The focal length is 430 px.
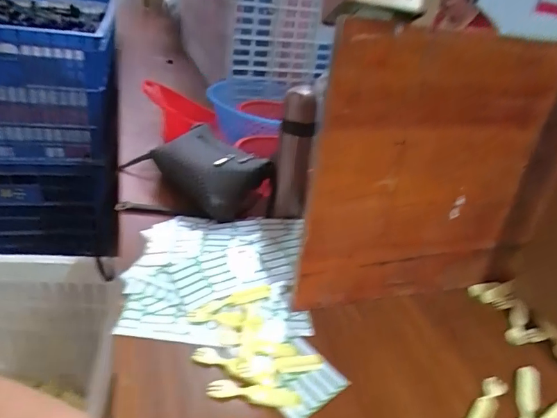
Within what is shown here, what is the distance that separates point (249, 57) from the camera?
1300 mm

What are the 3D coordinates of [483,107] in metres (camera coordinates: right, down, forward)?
(0.261, -0.130, 0.550)

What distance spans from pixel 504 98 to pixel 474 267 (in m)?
0.292

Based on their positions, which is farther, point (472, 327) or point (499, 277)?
point (499, 277)

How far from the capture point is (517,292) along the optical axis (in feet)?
2.431

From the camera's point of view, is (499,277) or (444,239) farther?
(499,277)

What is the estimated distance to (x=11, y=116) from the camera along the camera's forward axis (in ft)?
4.579

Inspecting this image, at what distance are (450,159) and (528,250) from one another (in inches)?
11.08

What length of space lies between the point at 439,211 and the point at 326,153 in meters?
0.219

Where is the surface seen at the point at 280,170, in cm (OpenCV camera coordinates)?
(0.3, -7.0, 78.1)

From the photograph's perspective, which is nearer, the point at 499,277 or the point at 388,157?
the point at 388,157

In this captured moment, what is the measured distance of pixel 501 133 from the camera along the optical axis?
585mm

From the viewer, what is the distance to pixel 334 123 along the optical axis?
524 mm

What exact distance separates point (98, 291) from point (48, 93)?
2.472ft

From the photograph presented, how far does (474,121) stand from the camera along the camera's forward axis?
560mm

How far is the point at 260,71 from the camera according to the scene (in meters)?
1.342

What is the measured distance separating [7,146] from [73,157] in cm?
20.4

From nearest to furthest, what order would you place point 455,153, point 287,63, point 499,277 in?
1. point 455,153
2. point 499,277
3. point 287,63

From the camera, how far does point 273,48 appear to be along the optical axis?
130.2 centimetres

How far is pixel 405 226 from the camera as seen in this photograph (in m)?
0.617

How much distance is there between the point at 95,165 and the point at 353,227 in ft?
4.092

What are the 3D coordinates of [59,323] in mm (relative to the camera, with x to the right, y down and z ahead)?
(-515, 270, 1014)

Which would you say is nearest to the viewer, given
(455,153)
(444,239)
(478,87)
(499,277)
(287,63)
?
(478,87)
